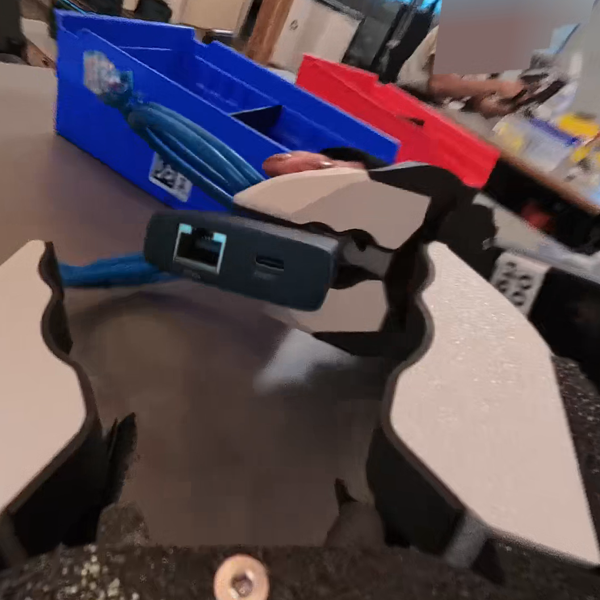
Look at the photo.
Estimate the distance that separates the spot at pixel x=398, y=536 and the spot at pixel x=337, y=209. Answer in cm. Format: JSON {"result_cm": 13.9}
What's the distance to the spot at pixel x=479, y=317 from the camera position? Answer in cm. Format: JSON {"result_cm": 10.1}
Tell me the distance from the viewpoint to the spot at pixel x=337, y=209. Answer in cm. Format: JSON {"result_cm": 18.2}
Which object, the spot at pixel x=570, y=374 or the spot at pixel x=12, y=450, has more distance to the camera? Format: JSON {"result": "spot at pixel x=570, y=374"}
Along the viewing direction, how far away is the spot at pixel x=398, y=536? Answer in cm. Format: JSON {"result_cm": 20.8}
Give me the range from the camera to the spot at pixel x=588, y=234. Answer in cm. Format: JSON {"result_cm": 261.5}
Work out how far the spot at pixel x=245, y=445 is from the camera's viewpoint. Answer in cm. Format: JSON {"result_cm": 24.8}
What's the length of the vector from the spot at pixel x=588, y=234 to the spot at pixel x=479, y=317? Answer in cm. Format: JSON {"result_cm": 291.5}
